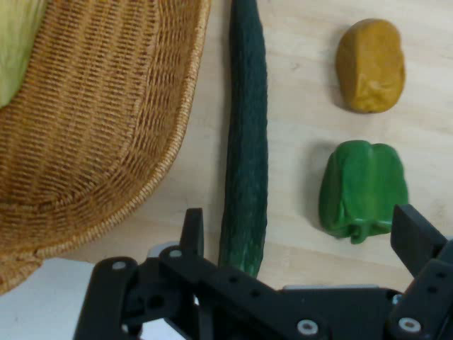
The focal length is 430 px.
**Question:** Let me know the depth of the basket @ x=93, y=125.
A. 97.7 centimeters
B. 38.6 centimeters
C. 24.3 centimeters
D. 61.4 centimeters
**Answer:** B

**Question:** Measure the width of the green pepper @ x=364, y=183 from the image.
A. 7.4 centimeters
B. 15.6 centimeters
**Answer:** A

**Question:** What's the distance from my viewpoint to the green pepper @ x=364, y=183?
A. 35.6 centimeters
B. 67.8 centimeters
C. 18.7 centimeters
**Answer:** A

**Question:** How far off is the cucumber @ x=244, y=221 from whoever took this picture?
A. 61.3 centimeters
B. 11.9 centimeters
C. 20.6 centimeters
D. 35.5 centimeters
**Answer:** D

